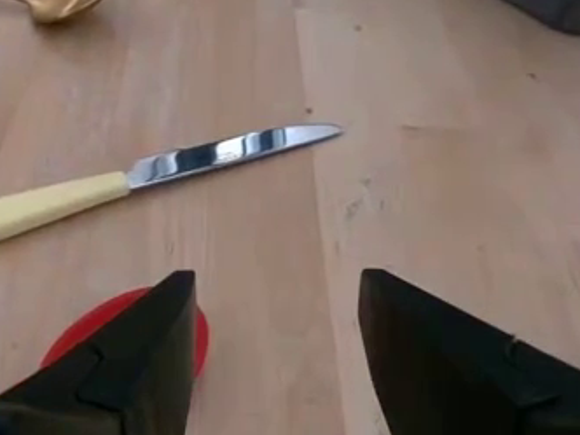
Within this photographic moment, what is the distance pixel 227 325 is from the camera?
0.668 feet

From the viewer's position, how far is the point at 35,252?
0.680 ft

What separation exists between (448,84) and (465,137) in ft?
0.133

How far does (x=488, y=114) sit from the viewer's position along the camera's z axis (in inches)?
11.95

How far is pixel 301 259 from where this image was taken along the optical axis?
0.227m

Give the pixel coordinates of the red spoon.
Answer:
[88, 327]

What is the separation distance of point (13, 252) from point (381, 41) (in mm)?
232

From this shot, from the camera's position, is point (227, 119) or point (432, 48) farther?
point (432, 48)

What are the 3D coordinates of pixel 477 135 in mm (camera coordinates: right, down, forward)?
(92, -41, 291)

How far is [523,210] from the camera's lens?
0.264 meters

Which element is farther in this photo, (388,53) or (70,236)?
(388,53)

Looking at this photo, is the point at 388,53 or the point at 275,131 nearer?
the point at 275,131

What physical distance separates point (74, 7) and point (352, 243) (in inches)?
7.53

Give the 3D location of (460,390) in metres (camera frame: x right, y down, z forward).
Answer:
(0.021, 0.021, 0.073)

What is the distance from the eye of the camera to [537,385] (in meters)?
0.067

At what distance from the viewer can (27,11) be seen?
0.980 feet

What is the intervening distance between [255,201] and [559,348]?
12.8 cm

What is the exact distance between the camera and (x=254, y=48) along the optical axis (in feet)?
1.013
